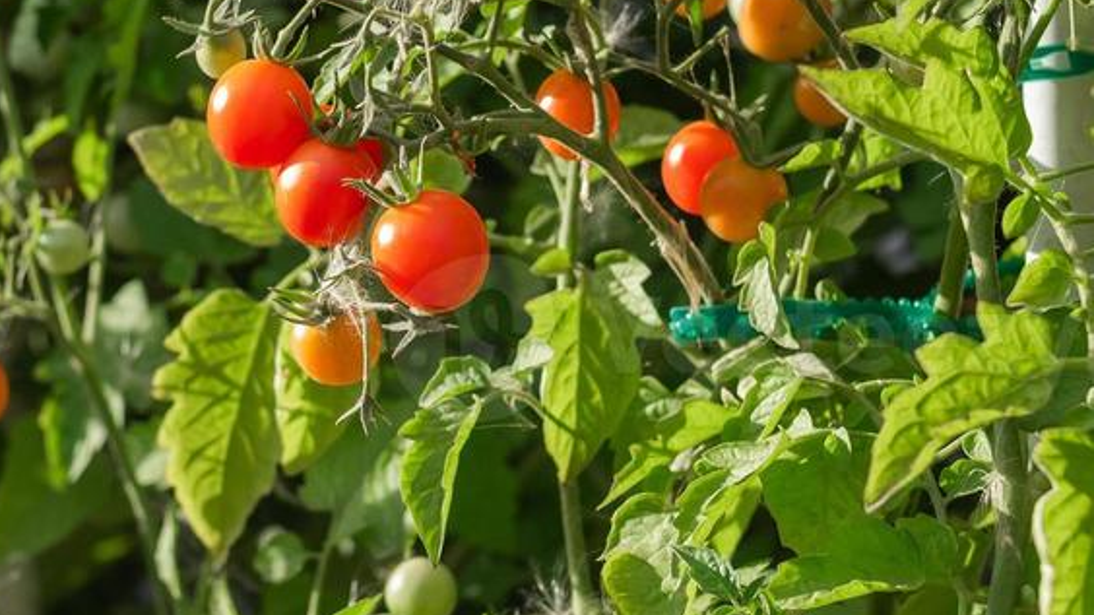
Taking its longest dimension, the green leaf seen at [220, 414] measures about 72 millimeters.
A string stretched from the red cherry tomato seen at [431, 251] to the green leaf seen at [220, 414] would measure 191 millimeters.
Looking through the camera, the green leaf seen at [220, 414] is about 907 millimeters away.
A grasp on the green leaf seen at [220, 414] requires a jaw opening of about 30 millimeters.
